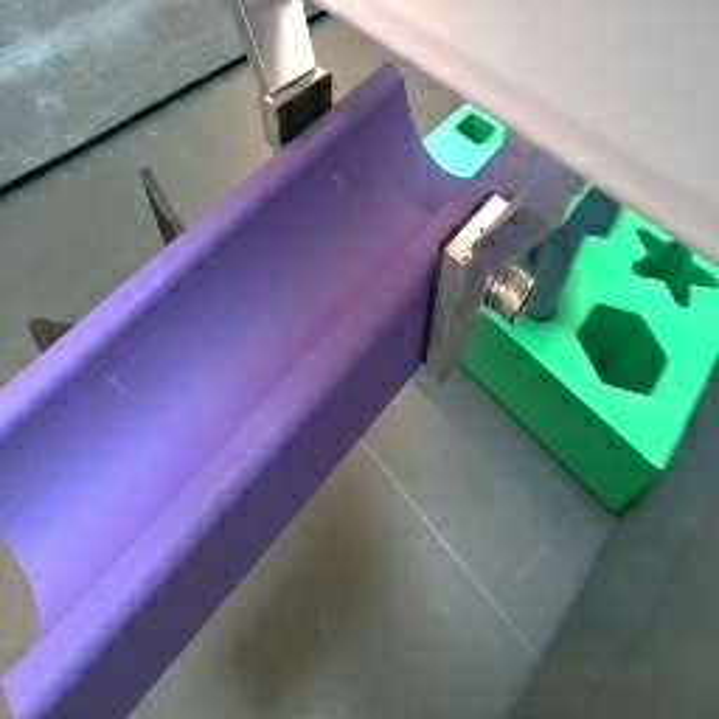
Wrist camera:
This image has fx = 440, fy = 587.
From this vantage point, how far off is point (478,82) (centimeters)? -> approximately 7.7 centimeters
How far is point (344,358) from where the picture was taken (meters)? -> approximately 0.108 meters
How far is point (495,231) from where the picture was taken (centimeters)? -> approximately 11.1 centimeters
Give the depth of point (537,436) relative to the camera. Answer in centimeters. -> approximately 29.1 centimeters
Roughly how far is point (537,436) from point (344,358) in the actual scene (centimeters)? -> approximately 22.6 centimeters
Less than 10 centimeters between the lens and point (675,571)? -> no
